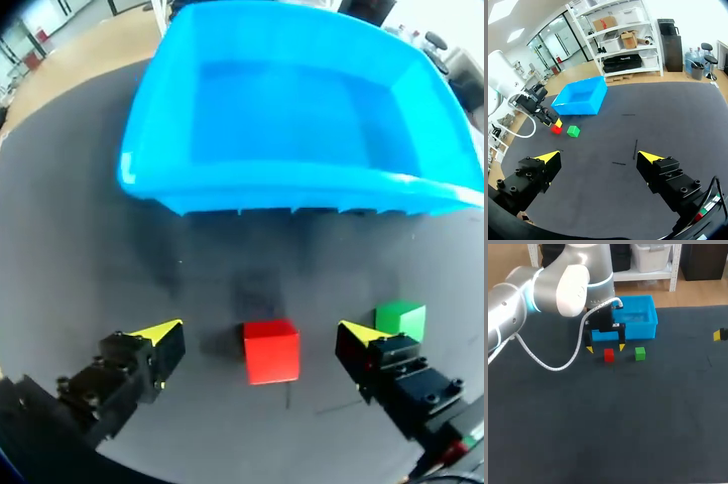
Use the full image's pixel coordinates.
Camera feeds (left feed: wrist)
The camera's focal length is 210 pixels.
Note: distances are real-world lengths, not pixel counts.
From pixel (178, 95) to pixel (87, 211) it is 11.0 cm.
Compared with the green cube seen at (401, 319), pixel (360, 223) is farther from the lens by 3.4 cm.
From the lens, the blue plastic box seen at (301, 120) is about 13.9 cm away.
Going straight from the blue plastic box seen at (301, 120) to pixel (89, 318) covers 22.4 cm.
